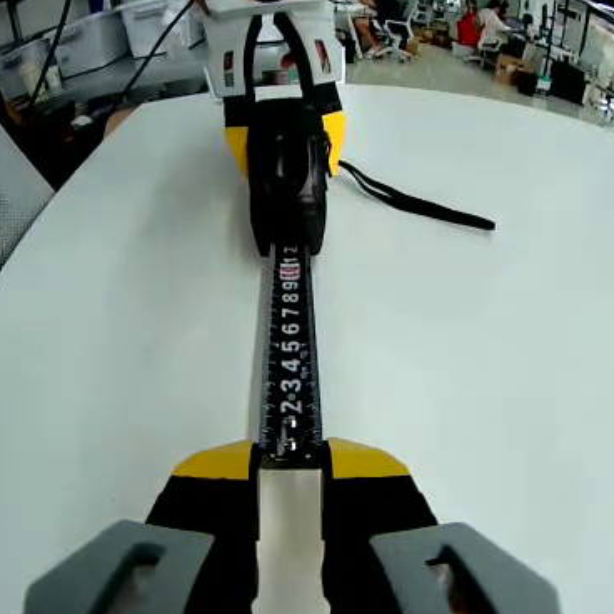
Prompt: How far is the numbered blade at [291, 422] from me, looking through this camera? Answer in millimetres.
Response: It's 123 millimetres away.

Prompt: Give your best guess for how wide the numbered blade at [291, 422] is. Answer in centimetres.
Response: It measures about 2.1 centimetres.

